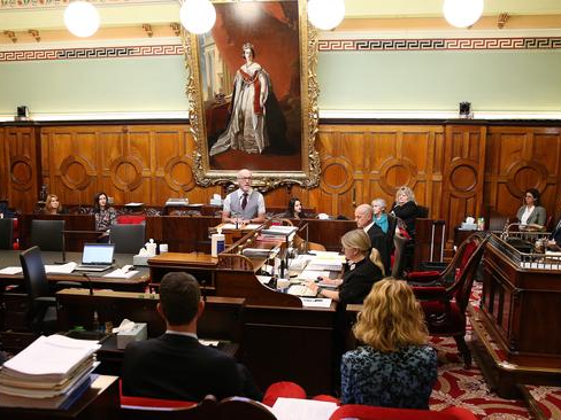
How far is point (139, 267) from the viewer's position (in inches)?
198

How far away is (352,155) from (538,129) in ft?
10.7

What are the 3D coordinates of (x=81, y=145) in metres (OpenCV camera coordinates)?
(-4.05, -1.32, 9.80)

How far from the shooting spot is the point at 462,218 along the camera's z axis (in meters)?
8.42

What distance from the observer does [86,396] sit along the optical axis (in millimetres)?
1639

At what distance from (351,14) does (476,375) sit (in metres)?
6.25

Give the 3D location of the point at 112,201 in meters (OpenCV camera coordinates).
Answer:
(-3.37, -0.17, 9.65)

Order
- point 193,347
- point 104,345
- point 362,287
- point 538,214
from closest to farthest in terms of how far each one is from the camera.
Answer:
point 193,347 < point 104,345 < point 362,287 < point 538,214

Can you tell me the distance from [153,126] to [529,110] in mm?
7052

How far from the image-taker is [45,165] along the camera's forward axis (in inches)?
395

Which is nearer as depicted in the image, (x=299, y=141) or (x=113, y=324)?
(x=113, y=324)

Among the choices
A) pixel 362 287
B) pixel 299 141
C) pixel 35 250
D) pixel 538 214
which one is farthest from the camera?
pixel 299 141

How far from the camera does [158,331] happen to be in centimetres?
336

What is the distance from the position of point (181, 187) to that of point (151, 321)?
20.9ft

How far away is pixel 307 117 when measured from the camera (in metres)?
8.48

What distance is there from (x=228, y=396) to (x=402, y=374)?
31.7 inches

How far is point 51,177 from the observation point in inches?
395

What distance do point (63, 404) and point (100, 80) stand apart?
927 cm

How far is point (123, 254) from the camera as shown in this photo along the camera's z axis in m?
5.80

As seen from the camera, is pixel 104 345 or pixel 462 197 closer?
pixel 104 345

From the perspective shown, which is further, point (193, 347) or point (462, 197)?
point (462, 197)

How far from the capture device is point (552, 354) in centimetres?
394

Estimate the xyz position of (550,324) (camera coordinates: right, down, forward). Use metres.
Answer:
(2.26, 0.96, 3.91)
